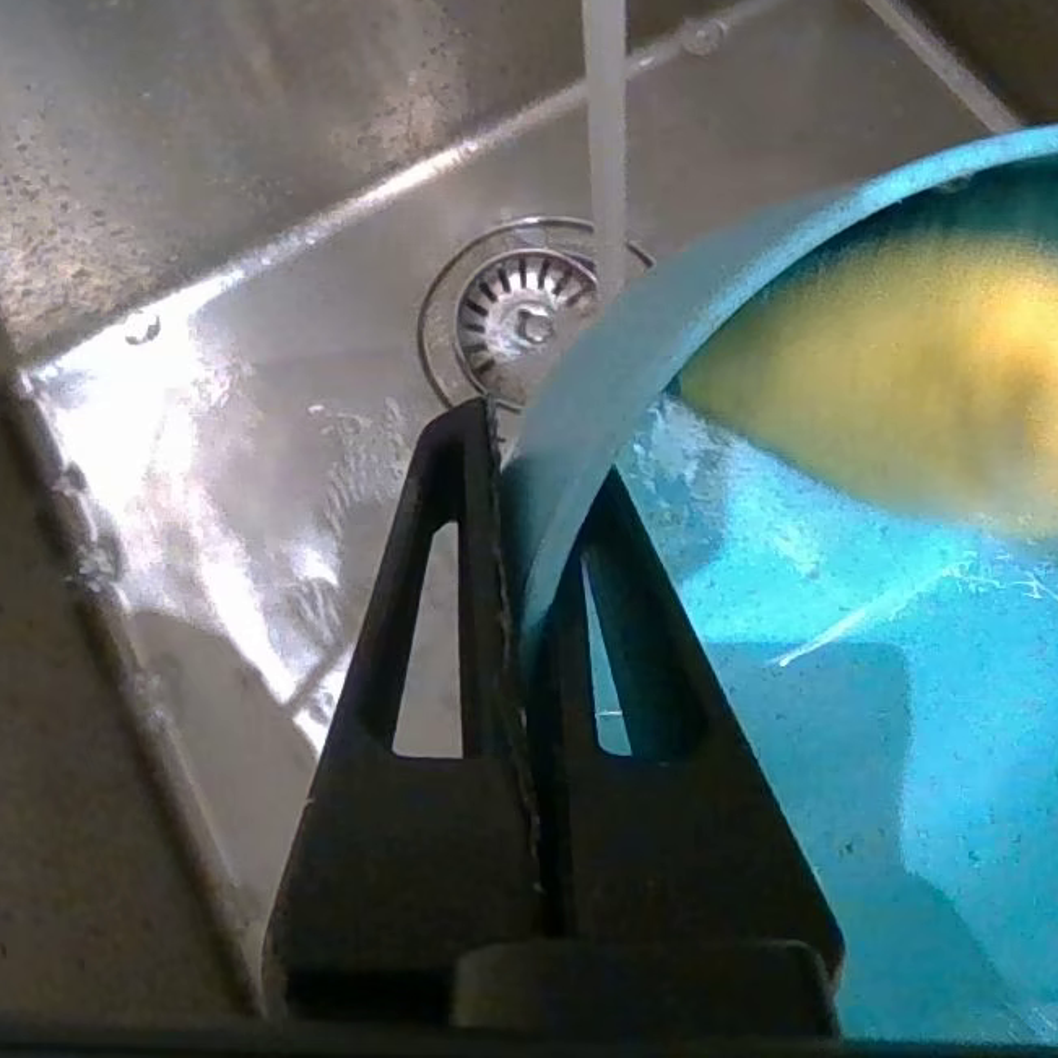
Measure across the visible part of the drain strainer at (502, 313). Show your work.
Real span ≈ 10.8 cm
Endpoints: (439, 392), (577, 221)
Apparent span = sqrt((577 - 439)^2 + (392 - 221)^2) = 220 px
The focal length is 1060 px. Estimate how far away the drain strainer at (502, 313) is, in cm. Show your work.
Depth = focal length * real span / apparent span = 1060 * 10.8 / 220 = 52.0 cm
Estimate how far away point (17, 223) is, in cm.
43.2
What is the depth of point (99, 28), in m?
0.374
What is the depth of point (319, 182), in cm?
49.8
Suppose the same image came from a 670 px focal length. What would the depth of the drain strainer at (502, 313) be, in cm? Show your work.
Depth = focal length * real span / apparent span = 670 * 10.8 / 220 = 32.9 cm
